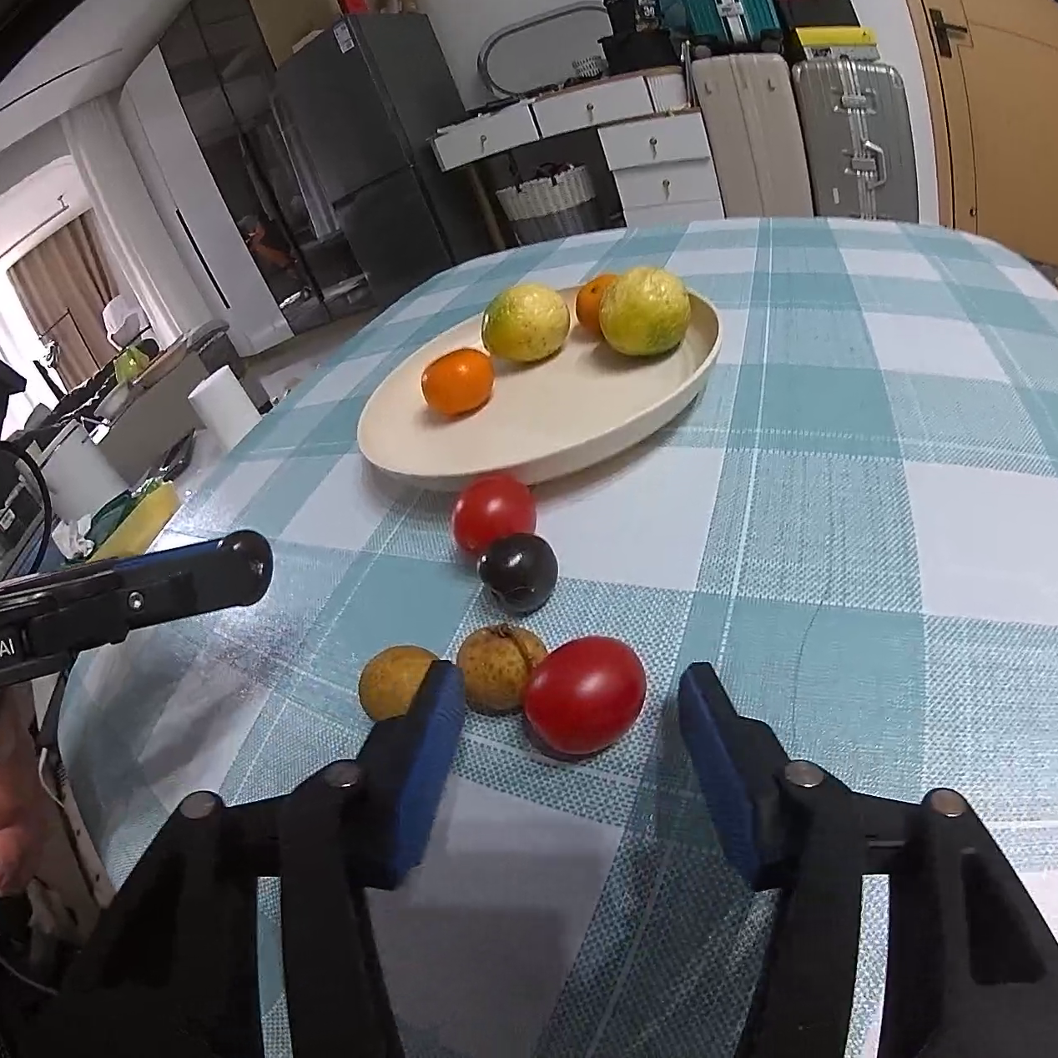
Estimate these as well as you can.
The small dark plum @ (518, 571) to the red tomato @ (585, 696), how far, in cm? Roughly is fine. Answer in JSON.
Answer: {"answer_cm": 5}
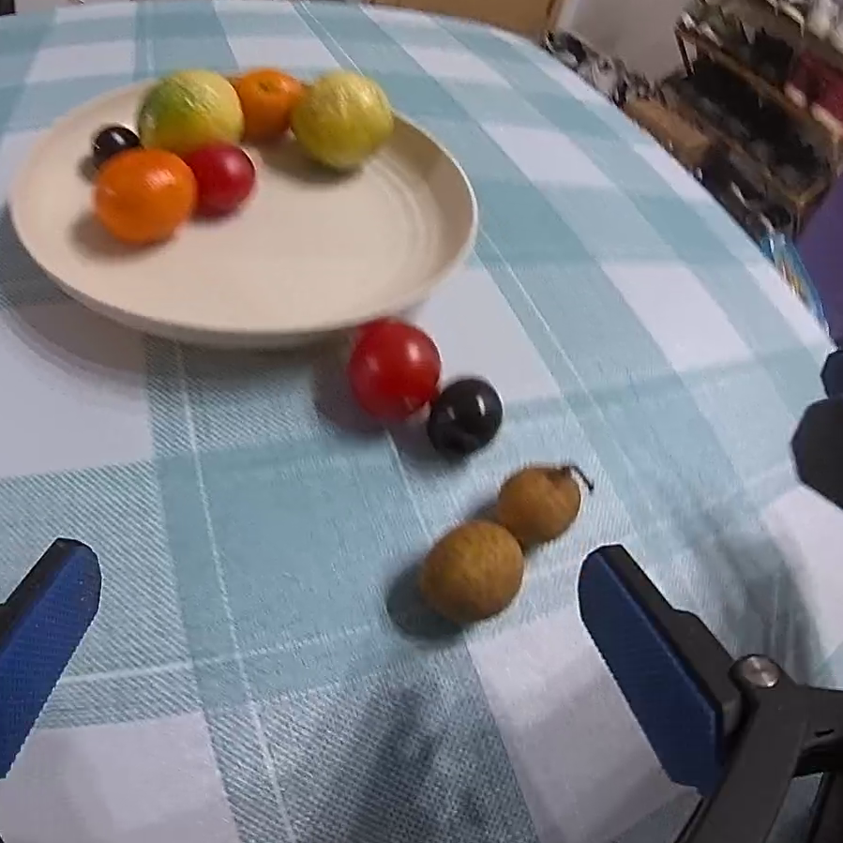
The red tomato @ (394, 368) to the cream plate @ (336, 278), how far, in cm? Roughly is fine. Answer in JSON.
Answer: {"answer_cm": 7}
